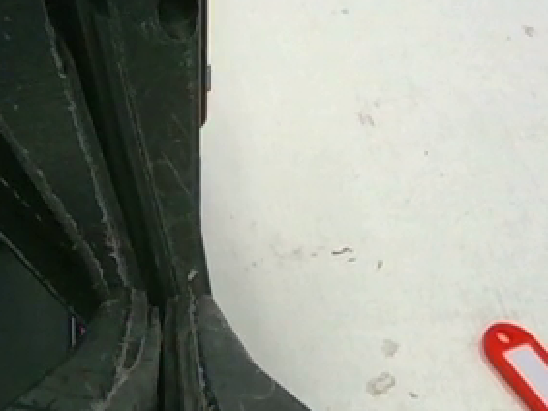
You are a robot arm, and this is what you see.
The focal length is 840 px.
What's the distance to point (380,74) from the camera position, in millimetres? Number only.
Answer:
436
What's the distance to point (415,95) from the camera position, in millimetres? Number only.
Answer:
427
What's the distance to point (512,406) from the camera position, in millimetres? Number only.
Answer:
315
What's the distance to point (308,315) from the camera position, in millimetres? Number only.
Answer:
333
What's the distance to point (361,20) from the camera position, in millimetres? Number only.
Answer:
465
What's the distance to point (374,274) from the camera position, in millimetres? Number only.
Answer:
349
